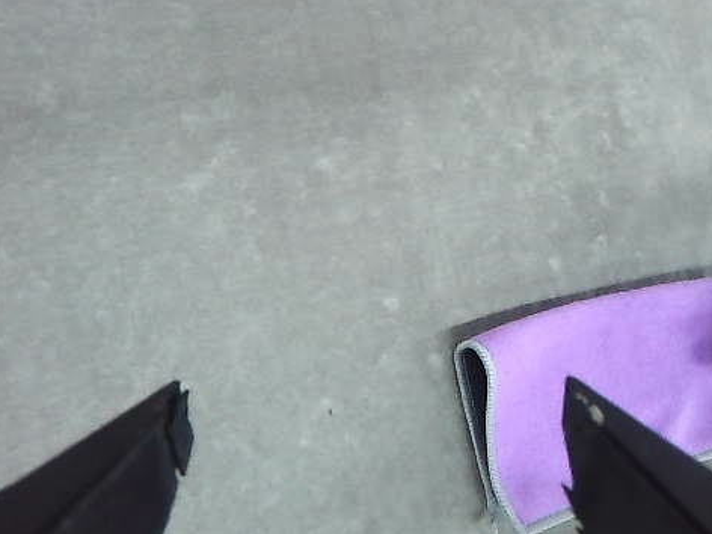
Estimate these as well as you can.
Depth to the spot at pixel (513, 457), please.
Estimated at 39.1 cm.
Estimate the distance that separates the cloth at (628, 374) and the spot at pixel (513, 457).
Around 10.7 cm, point to point.
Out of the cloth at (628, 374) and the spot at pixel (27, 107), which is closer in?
the spot at pixel (27, 107)
